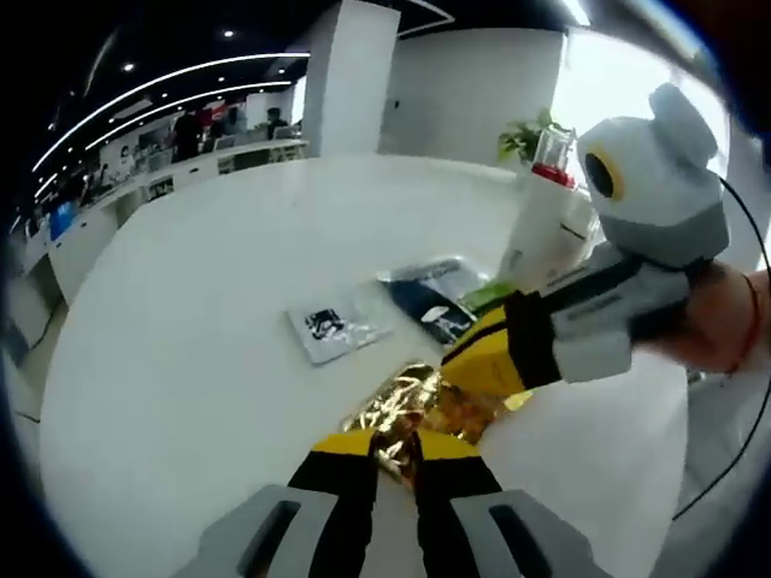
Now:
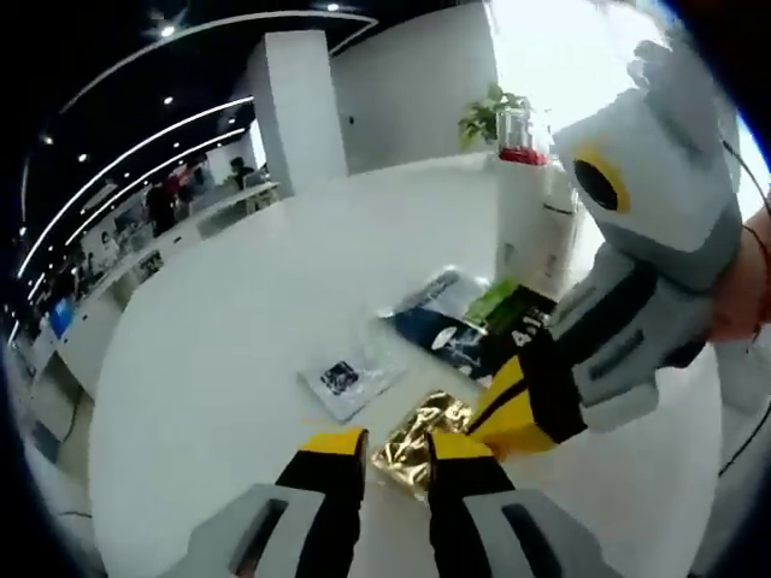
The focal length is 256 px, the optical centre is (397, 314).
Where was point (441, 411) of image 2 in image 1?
[420, 382]
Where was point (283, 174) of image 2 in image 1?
[315, 135]
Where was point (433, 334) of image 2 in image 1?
[425, 308]
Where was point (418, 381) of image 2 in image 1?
[402, 345]
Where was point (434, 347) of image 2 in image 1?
[423, 319]
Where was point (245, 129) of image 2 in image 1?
[291, 83]
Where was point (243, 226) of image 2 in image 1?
[262, 173]
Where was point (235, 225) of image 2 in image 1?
[254, 170]
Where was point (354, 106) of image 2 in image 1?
[404, 92]
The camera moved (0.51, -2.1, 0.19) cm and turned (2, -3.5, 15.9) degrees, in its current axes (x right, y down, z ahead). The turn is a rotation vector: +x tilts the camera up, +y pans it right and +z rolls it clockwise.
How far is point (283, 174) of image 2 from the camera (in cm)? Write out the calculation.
In image 1: (315, 135)
Lens distortion: too large to triangulate
Estimated depth ≈ 215.3 cm
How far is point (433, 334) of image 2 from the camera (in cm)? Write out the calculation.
In image 1: (425, 308)
Lens distortion: small
Without the rotation = (425, 308) rotated by (-2, 3.5, -15.9) degrees = (439, 307)
Disparity in y = 307 - 334 = -27 px
Pixels from centre = 307 - 314 = -7 px
Depth = (focal length · move down - pixels from centre · move ahead) / disparity = (256 · (-2.1) - (-7) · 0.19) / (-27) = (-537.6 - (-1.33)) / (-27) = -536.27 / (-27) = 19.9 cm
